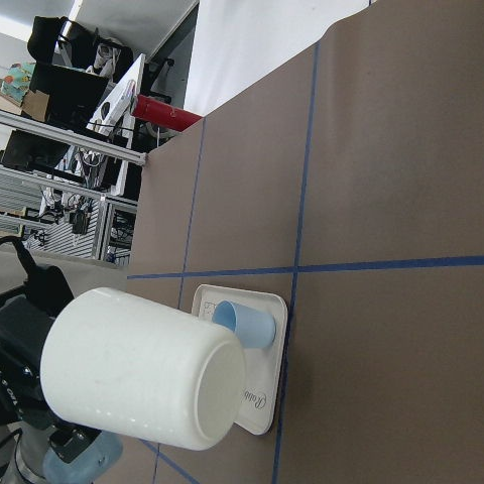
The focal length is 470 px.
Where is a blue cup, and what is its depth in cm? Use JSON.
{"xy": [252, 325], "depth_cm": 71.8}
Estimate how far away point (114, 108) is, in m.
2.396
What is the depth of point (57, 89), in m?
2.135
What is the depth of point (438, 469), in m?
0.472
